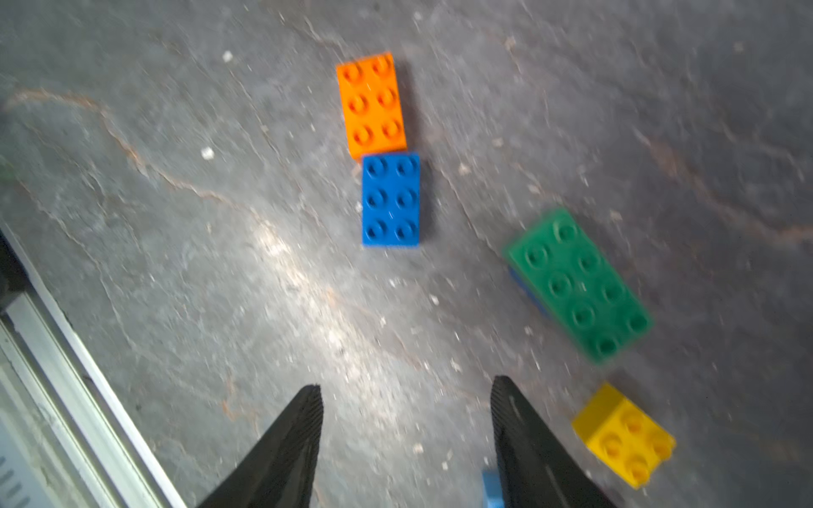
* **the orange brick at x=368, y=85 real width (centimeters):** 3.1
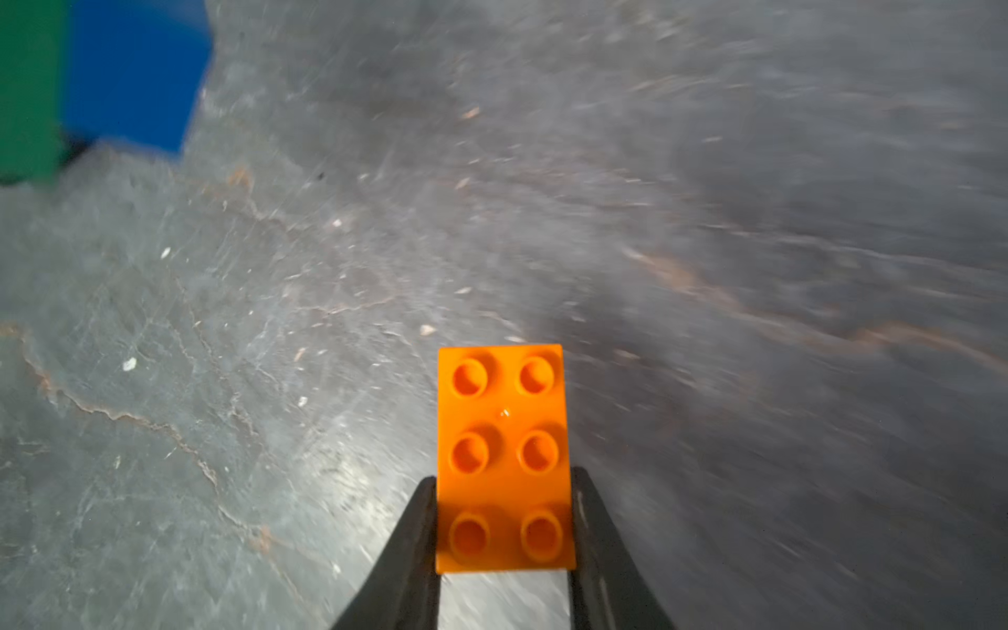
* **the translucent orange six-stud plastic brick at x=502, y=403 real width (centimeters):** 3.1
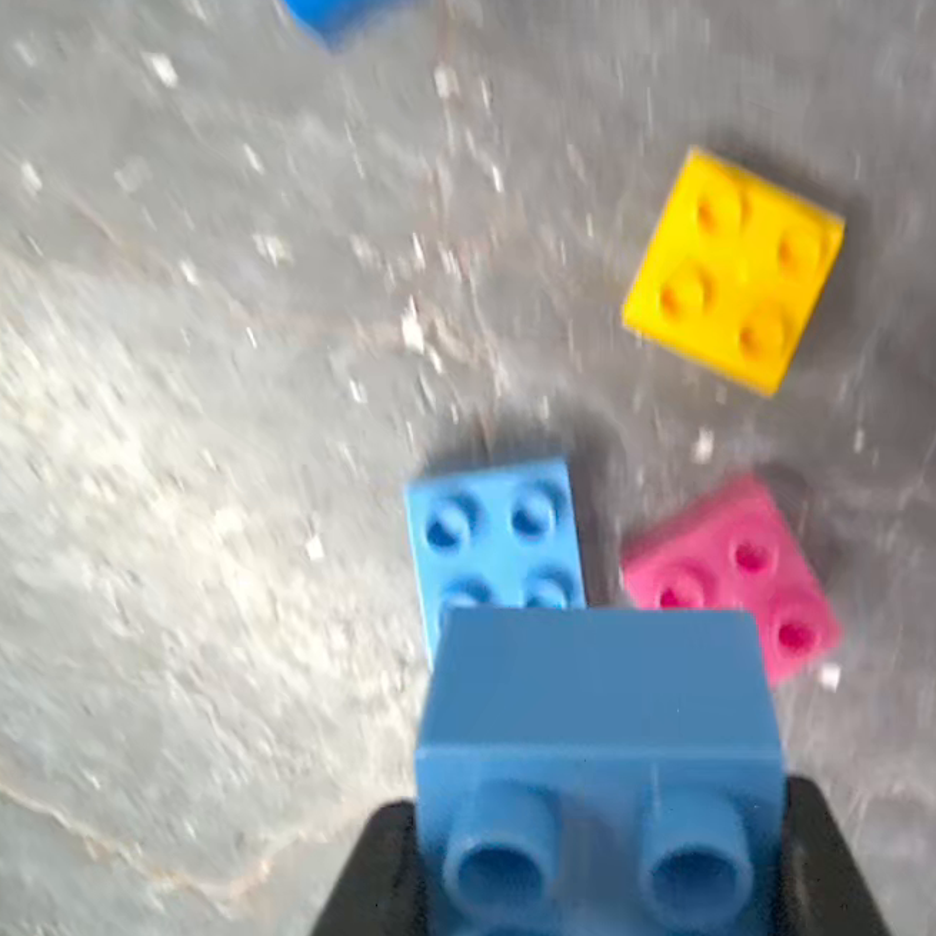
* **the yellow brick at x=743, y=250 real width (centimeters):** 3.2
